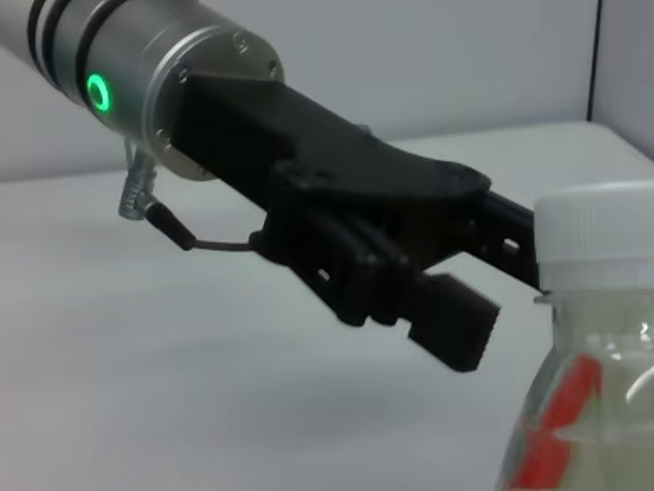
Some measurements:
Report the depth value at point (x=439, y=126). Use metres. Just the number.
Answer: 0.869
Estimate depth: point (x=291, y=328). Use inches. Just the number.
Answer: 23.8
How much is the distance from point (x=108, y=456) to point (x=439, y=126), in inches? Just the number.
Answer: 18.2
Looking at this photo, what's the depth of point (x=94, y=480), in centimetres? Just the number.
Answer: 49.3
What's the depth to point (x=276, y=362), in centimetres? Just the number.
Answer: 57.3
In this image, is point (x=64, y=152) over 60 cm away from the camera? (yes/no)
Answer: yes
